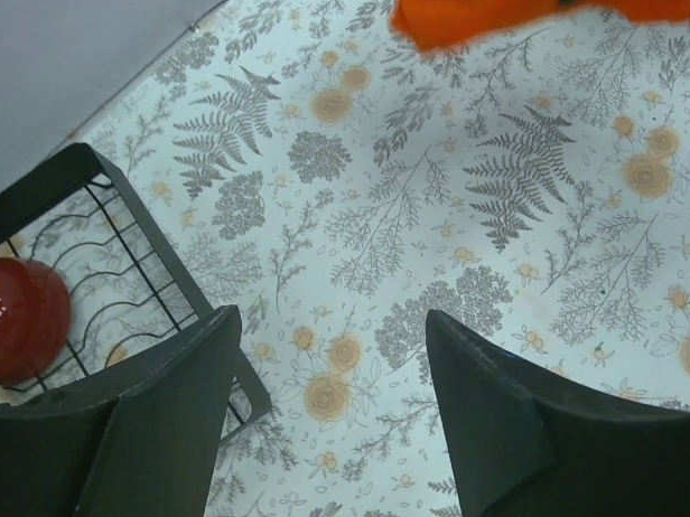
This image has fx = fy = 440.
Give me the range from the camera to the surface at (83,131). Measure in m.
0.459 meters.
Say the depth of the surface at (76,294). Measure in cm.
Depth: 41.0 centimeters.
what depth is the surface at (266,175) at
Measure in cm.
Approximately 43.7 centimeters.
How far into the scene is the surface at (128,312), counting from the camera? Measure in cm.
It's about 40.4 centimeters away.
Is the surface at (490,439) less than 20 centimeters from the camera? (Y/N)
Y.
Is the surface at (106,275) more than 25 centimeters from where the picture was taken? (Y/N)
Y.
